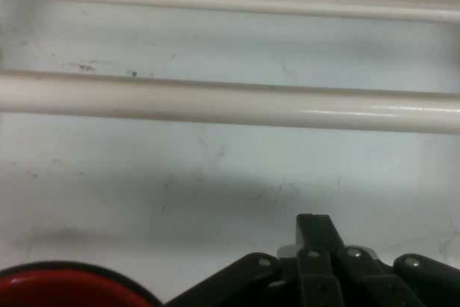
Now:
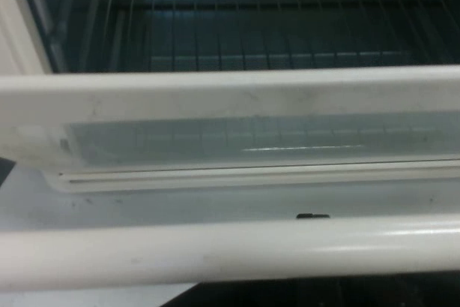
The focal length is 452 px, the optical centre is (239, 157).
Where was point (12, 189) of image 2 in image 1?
out of view
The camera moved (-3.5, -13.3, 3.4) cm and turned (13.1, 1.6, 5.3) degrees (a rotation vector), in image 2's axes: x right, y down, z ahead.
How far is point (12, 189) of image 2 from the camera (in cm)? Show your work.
Same point in image 1: out of view, so can't triangulate
Depth by eye ≈ 39.5 cm
